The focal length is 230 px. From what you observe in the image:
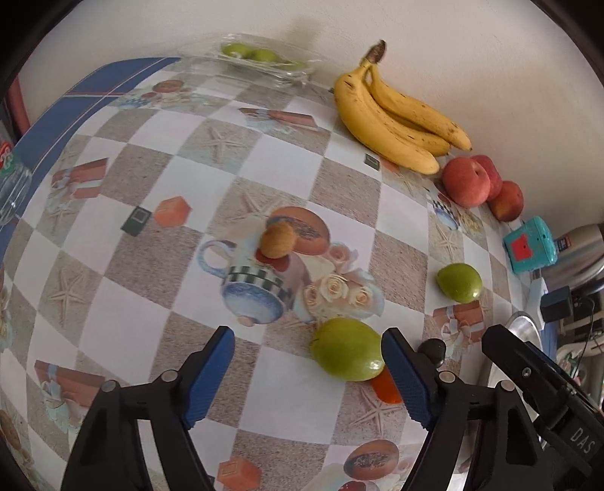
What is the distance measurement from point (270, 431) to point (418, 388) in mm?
107

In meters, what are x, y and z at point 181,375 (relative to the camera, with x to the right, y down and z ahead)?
(-0.046, 0.040, 0.070)

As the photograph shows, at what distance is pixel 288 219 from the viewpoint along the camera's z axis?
182mm

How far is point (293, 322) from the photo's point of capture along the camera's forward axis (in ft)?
0.51

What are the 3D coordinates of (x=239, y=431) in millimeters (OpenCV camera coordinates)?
(-43, 107, 119)

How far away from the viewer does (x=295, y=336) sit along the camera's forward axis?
0.502ft

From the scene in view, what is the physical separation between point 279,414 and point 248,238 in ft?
0.42

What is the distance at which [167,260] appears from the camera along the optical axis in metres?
0.14

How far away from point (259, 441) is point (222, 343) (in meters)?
0.09

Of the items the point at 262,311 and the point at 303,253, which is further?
the point at 303,253

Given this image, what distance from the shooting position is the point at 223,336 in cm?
9.8

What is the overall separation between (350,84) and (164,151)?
217 millimetres

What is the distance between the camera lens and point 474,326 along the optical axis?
205 millimetres

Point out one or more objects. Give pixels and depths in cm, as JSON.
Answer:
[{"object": "green fruit", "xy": [347, 349], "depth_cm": 12.5}, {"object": "dark plum", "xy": [433, 349], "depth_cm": 15.9}]

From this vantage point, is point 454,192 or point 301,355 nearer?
point 301,355

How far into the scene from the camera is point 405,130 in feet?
0.80

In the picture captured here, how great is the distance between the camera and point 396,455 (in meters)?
0.14

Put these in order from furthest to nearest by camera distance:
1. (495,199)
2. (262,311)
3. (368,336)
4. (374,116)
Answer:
(495,199)
(374,116)
(262,311)
(368,336)
